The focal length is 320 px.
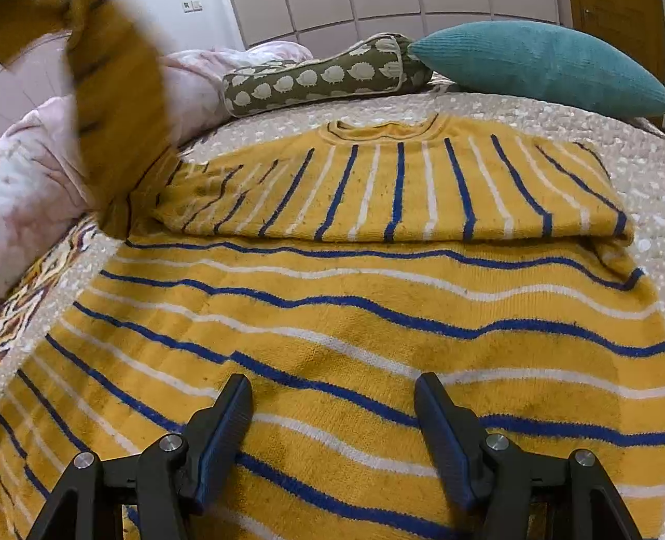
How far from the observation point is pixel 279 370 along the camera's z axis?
0.126 m

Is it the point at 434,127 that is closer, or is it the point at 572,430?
the point at 572,430

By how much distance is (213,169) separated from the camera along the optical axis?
0.325 meters

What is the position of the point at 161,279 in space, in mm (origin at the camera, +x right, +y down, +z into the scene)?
(-125, 5, 209)

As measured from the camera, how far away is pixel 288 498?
0.085 metres

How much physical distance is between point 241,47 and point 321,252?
256.9cm

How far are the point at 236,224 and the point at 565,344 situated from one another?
21.4cm

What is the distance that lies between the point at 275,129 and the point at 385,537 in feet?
1.702

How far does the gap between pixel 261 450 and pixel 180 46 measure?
222.2 cm

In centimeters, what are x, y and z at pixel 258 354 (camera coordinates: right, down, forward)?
(-3.3, 3.7, 13.5)

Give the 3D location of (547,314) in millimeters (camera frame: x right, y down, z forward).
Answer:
(91, 17, 111)

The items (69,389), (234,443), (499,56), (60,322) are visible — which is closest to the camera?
(234,443)

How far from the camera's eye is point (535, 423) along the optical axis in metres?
0.083

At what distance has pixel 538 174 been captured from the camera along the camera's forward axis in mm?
181

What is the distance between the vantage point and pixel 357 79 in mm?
470

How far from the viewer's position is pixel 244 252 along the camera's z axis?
0.205m

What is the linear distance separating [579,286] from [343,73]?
1.660ft

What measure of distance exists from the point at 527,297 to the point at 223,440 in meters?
0.132

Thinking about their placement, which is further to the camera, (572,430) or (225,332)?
(225,332)

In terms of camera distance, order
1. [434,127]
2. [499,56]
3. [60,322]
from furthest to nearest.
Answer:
[499,56]
[434,127]
[60,322]

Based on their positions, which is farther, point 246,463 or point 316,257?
point 316,257

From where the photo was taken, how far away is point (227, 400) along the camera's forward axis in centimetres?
9.6

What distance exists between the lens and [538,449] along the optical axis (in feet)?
0.253
